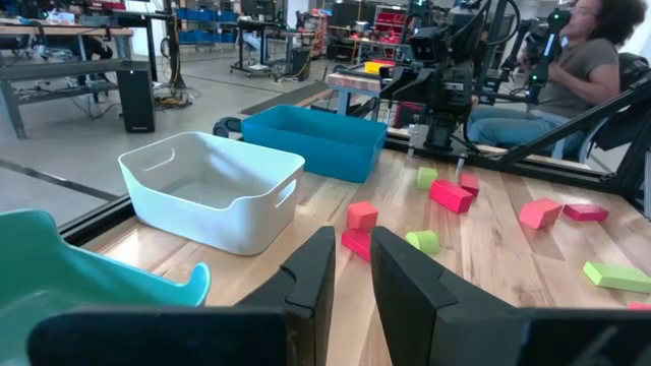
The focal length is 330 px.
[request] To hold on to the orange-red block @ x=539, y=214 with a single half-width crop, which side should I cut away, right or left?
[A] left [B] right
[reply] A
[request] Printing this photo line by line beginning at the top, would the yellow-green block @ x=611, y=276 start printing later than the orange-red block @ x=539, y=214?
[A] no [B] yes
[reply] B
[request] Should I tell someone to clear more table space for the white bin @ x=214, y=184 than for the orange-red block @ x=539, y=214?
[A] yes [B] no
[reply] A
